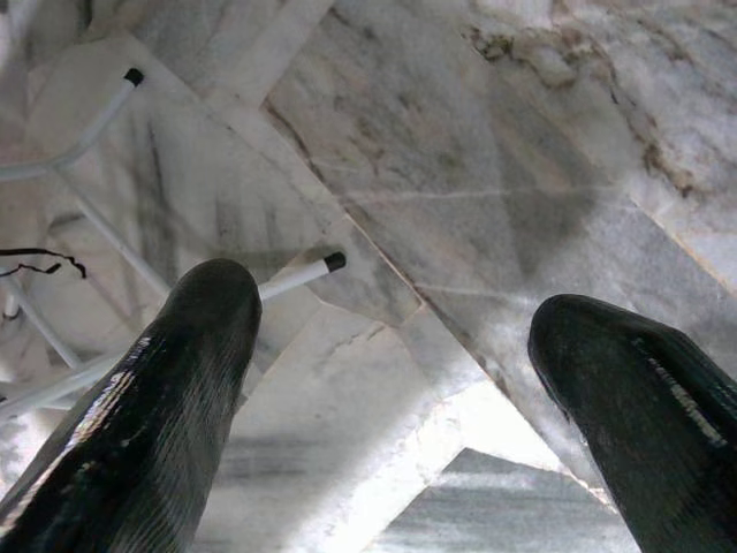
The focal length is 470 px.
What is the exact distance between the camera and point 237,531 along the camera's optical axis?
0.856 metres

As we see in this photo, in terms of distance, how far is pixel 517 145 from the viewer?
67.1cm

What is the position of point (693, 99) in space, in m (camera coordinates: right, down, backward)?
(0.422, -0.240, -0.610)

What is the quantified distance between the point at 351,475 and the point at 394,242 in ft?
1.255

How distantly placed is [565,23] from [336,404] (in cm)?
66.2

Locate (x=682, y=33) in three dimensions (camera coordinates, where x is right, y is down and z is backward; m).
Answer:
(0.408, -0.327, -0.612)

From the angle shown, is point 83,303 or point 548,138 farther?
point 83,303

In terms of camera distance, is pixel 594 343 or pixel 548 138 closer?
pixel 594 343

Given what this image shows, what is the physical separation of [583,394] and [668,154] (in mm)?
671

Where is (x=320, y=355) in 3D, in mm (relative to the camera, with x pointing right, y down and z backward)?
(-84, 121, -767)

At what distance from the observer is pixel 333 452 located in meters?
0.773

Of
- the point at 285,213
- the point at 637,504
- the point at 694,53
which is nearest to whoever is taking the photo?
the point at 637,504

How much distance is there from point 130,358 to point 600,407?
0.242 ft

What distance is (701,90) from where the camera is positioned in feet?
1.991

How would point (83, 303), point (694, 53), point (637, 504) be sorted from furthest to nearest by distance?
1. point (83, 303)
2. point (694, 53)
3. point (637, 504)

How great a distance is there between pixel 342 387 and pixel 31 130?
835 millimetres

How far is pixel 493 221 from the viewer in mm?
682

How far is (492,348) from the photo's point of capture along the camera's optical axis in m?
0.684

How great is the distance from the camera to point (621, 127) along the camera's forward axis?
0.634 metres

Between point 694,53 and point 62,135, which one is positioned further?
point 62,135

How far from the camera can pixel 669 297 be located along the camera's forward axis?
2.030 ft

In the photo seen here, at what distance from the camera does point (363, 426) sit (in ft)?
2.455

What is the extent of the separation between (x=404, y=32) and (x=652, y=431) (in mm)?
766
